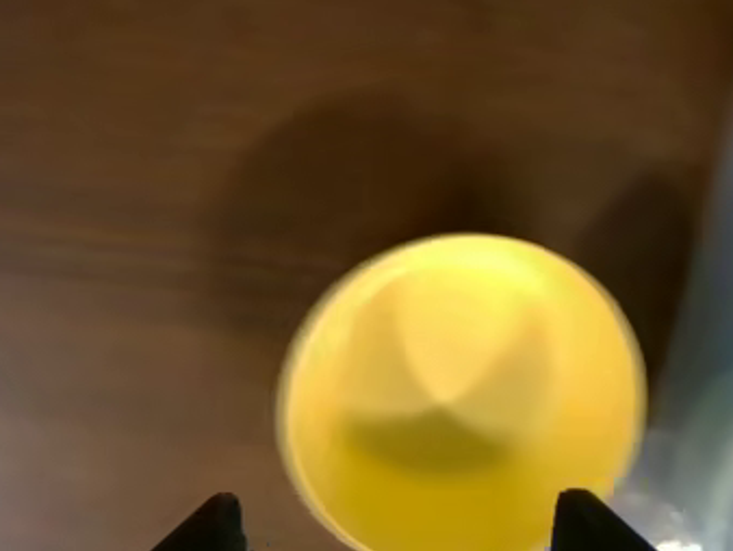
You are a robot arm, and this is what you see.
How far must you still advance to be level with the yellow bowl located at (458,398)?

0.158 metres

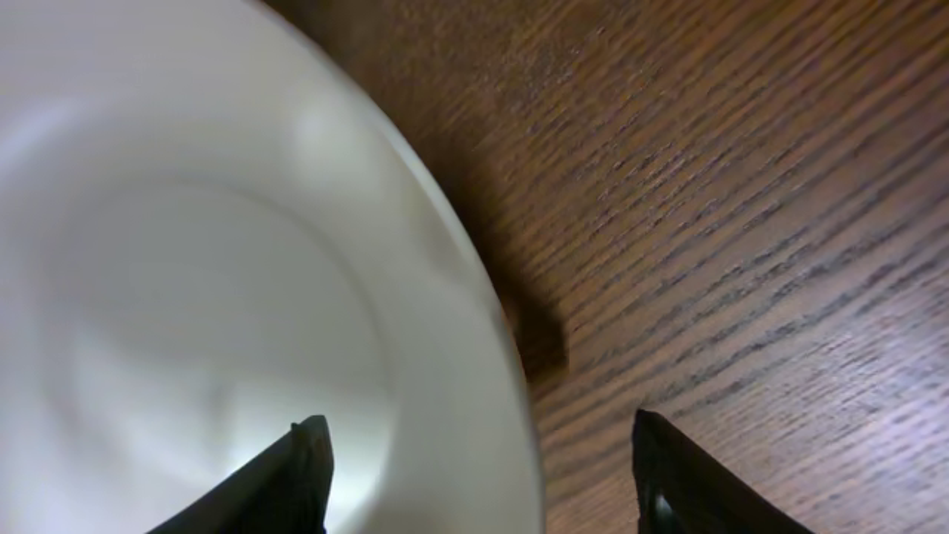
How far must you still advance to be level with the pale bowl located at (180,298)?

0.045 metres

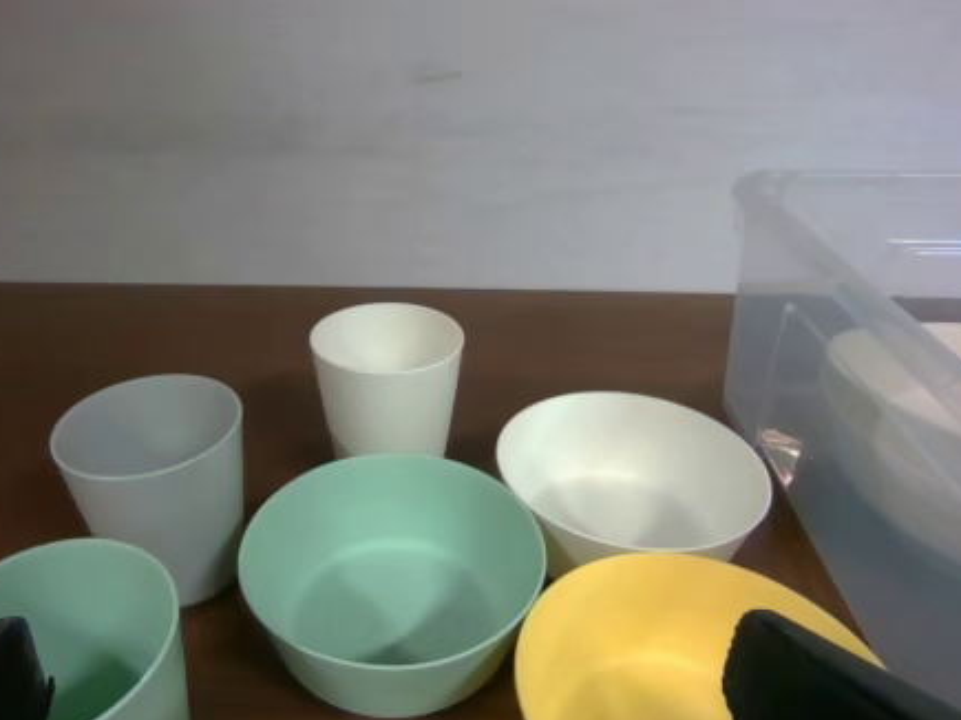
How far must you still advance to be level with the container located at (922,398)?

0.140 metres

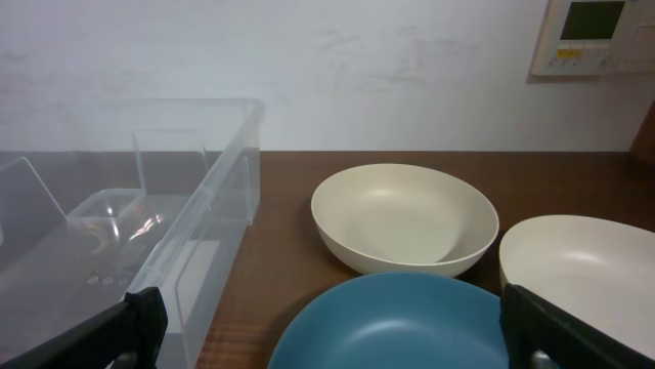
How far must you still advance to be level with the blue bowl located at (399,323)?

0.132 metres

